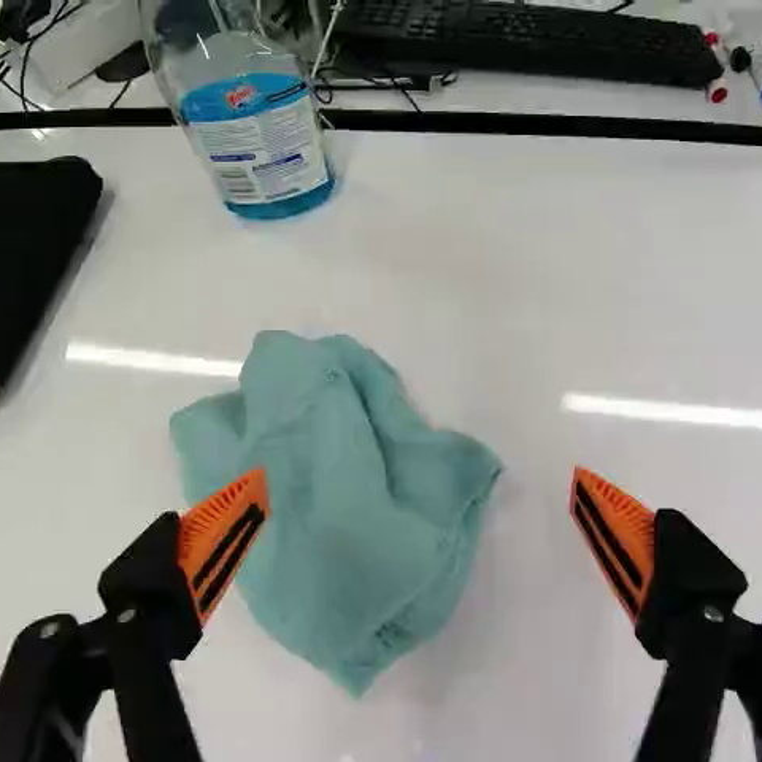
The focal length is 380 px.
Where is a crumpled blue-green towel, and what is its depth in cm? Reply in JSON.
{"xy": [345, 526], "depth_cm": 21.0}
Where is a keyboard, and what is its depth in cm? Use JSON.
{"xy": [527, 38], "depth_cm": 42.1}
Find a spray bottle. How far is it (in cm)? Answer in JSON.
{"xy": [265, 134], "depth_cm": 29.9}
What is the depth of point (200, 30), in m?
0.256
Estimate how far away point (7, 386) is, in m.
0.294
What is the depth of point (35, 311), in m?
0.308
